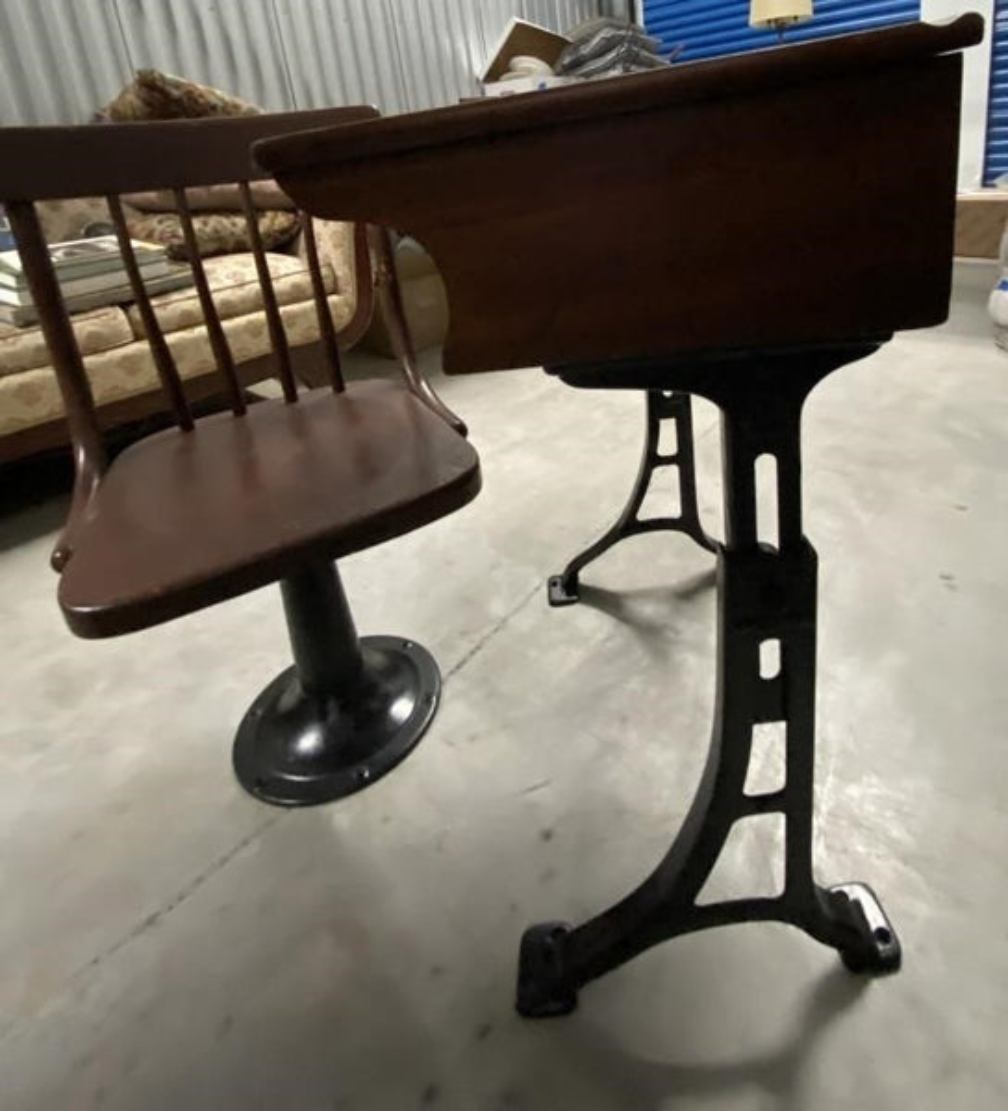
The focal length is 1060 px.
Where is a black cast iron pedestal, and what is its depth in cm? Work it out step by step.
Pixel: (740, 697)
Endpoints: (706, 924), (779, 352)
Apparent size = √((779 - 706)² + (924 - 352)²) = 577 px
Actual size ≈ 51.9 cm
Depth = focal length · actual size / apparent size = 1060 · 51.9 / 577 = 95.3 cm
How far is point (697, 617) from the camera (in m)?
1.486
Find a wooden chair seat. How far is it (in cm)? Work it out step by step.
Pixel: (260, 500)
Endpoints: (60, 582), (453, 430)
Apparent size = √((453 - 60)² + (582 - 430)²) = 421 px
Actual size ≈ 41.3 cm
Depth = focal length · actual size / apparent size = 1060 · 41.3 / 421 = 104.0 cm
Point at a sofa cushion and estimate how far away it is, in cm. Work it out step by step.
Pixel: (232, 291)
Endpoints: (128, 317), (328, 267)
Apparent size = √((328 - 128)² + (317 - 267)²) = 206 px
Actual size ≈ 41.8 cm
Depth = focal length · actual size / apparent size = 1060 · 41.8 / 206 = 215.1 cm
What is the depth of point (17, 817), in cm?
129.6
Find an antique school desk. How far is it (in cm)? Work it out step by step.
Pixel: (716, 312)
Endpoints: (664, 74), (738, 919)
Apparent size = √((738 - 664)² + (919 - 74)²) = 848 px
Actual size ≈ 63.8 cm
Depth = focal length · actual size / apparent size = 1060 · 63.8 / 848 = 79.8 cm
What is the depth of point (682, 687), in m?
1.362
